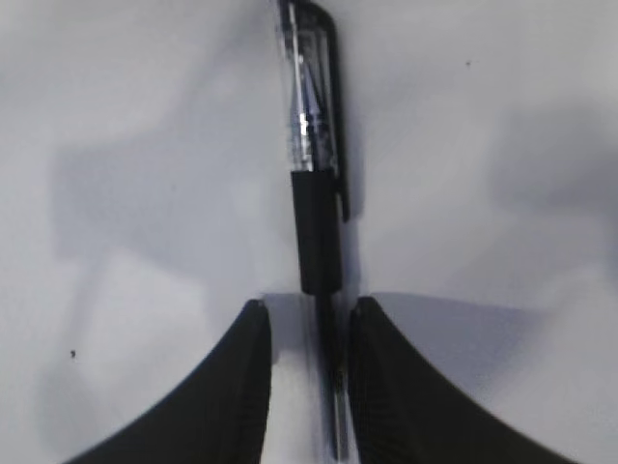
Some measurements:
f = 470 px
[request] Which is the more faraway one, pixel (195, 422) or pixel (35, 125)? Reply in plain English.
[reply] That would be pixel (35, 125).
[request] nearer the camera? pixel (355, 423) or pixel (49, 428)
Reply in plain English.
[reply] That would be pixel (355, 423).
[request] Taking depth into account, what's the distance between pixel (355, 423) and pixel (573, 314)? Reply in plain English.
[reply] Roughly 6 cm.
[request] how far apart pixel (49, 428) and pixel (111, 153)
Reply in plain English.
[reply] 8 cm or so.
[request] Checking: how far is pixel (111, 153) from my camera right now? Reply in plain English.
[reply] That's 12 cm.
